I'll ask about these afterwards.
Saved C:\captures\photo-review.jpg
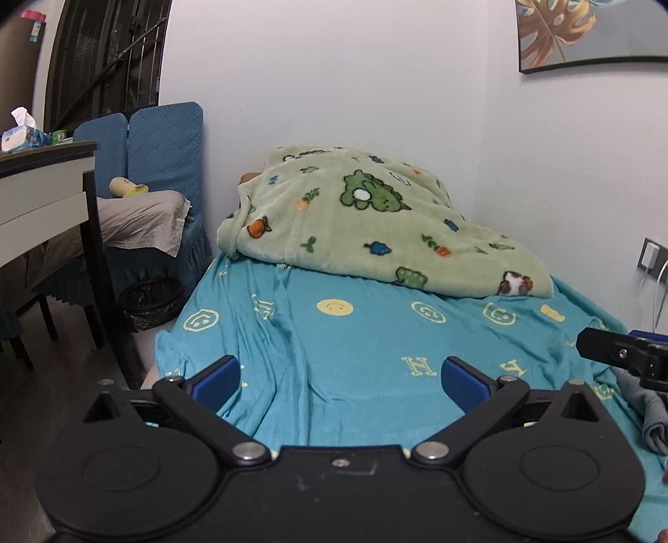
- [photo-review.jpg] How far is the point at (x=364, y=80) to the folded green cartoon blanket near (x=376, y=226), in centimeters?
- ~81.7cm
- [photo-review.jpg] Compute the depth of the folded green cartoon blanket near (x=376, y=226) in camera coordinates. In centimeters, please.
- ~76.1cm
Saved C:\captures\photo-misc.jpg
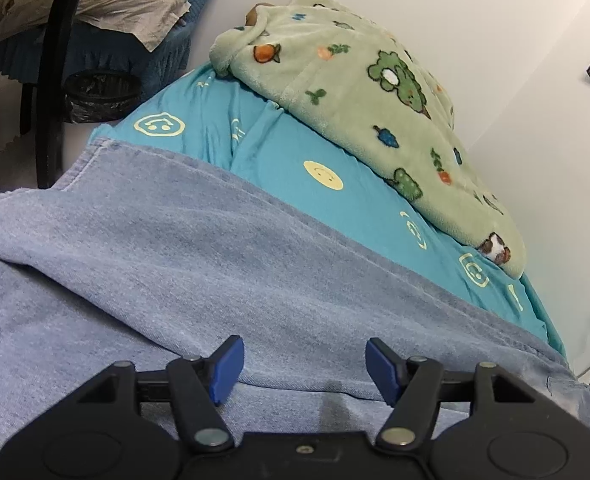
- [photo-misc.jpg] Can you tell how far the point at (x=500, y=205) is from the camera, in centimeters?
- ~80.0cm
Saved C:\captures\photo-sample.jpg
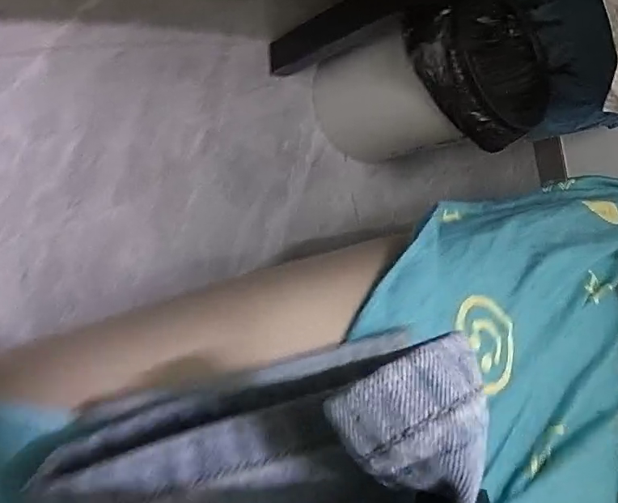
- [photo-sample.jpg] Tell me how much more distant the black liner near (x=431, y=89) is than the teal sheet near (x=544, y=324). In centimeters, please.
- ~22.9cm
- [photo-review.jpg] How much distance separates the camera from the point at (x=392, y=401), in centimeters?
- ~38.0cm
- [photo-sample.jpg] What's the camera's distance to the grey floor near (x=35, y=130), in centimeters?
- ~61.7cm
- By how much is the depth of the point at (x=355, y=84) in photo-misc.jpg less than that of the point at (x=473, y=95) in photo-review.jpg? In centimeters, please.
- 57.6cm
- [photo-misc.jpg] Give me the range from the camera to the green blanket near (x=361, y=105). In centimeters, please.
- ~59.5cm
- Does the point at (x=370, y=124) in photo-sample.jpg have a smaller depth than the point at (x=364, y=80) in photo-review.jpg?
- Yes
